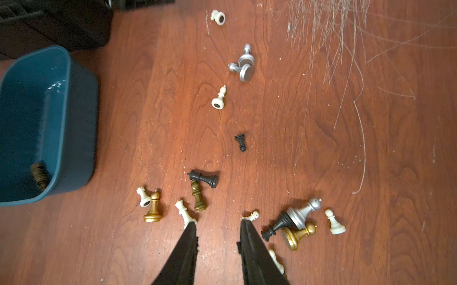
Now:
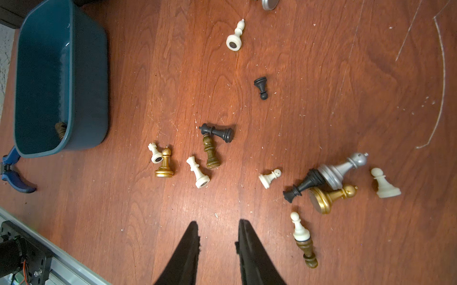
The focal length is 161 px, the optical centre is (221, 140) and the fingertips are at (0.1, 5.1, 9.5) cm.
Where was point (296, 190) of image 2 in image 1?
[271, 230]
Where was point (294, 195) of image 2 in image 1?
[270, 234]
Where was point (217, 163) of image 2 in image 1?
[204, 207]
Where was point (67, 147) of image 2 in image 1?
[51, 192]
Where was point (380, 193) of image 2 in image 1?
[333, 231]
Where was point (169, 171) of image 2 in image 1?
[157, 215]
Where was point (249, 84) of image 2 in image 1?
[230, 137]
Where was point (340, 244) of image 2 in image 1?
[308, 276]
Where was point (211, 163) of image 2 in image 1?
[199, 208]
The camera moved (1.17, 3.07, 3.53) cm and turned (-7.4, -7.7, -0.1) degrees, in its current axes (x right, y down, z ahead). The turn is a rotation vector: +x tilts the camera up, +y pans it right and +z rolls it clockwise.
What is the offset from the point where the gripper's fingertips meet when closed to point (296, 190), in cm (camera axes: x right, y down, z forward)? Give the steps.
Match in image 1: (271, 230)
Lens distortion: small, but non-square pixels can throw off triangulation
Depth ≈ 16.7 cm
Right of the camera ≈ 7.9 cm
Down from the camera ≈ 4.9 cm
From the fingertips = (right, down, depth) - fingertips = (7.9, 4.9, 16.7) - (0.1, 5.1, 9.5) = (7.8, -0.2, 7.2) cm
Between the fingers? no
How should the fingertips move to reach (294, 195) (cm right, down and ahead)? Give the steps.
Match in image 1: (270, 234)
Lens distortion: small, but non-square pixels can throw off triangulation
Depth ≈ 16.9 cm
Right of the camera ≈ 7.8 cm
Down from the camera ≈ 5.4 cm
From the fingertips = (right, down, depth) - fingertips = (7.8, 5.4, 16.9) - (0.1, 5.1, 9.5) = (7.7, 0.3, 7.4) cm
Between the fingers? no
